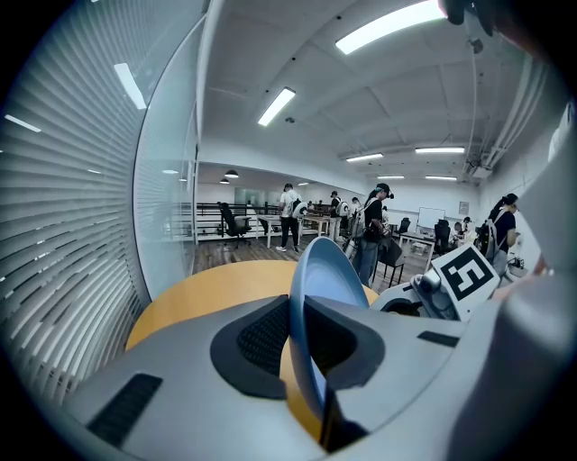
Q: Depth comparison between the surface at (167, 264) and the surface at (352, 124): which is farther?
A: the surface at (352, 124)
Q: Depth comparison between the surface at (295, 245) and the surface at (369, 147): which is farther?
A: the surface at (369, 147)
Q: Depth comparison between the surface at (293, 131) and the surface at (286, 209): which is farther?
A: the surface at (293, 131)
Q: camera to the surface at (193, 213) distance pls
(in metres)
A: about 2.8 metres
Q: distance the surface at (193, 213) and the surface at (167, 264)
(in metres)
A: about 2.6 metres
Q: How far apart are the surface at (352, 124) and the surface at (293, 131) in real space, point to point in metres?
A: about 1.8 metres
Q: Distance, the surface at (286, 209) to the surface at (295, 245) in metres?
A: about 0.9 metres
